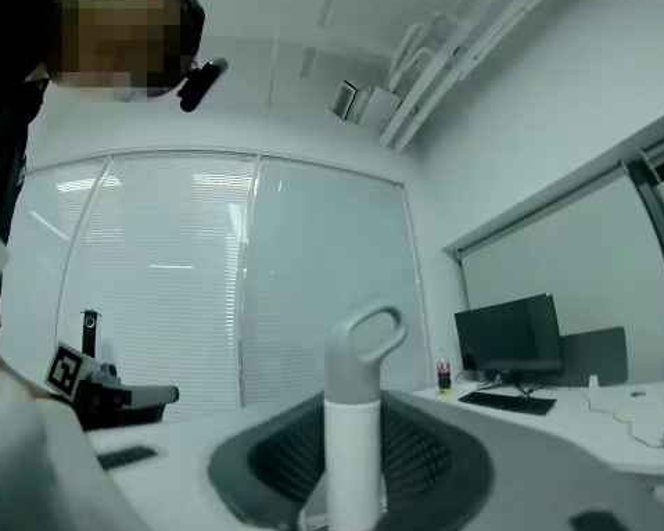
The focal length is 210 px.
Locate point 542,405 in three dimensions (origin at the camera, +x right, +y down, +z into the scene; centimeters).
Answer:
(75.5, 49.6, 42.8)

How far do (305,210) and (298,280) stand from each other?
47.2 centimetres

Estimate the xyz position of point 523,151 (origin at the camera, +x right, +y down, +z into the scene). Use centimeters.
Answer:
(108.4, -71.7, 87.2)

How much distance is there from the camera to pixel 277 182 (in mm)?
1369

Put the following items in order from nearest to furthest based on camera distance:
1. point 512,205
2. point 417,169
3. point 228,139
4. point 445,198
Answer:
point 512,205 → point 228,139 → point 445,198 → point 417,169

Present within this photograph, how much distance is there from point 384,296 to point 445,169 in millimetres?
1205

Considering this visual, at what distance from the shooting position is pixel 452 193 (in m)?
1.456

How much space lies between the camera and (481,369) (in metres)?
0.910

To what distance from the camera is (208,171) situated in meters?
1.268

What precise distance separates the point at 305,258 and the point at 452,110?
1779 mm

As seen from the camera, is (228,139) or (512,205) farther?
(228,139)

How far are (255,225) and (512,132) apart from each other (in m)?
1.686

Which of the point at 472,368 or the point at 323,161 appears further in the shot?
the point at 323,161

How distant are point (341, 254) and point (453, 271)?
92.9 centimetres

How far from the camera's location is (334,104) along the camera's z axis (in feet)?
5.679

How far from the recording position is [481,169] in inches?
46.58

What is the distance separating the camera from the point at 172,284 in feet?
3.268

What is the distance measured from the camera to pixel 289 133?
154.7cm

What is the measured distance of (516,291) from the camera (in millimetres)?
996

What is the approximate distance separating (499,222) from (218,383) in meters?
1.873

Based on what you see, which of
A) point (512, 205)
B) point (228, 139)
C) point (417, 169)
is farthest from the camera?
point (417, 169)

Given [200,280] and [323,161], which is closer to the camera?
[200,280]

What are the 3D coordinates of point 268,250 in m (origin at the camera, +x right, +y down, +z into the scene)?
(-0.362, -0.089, 1.195)
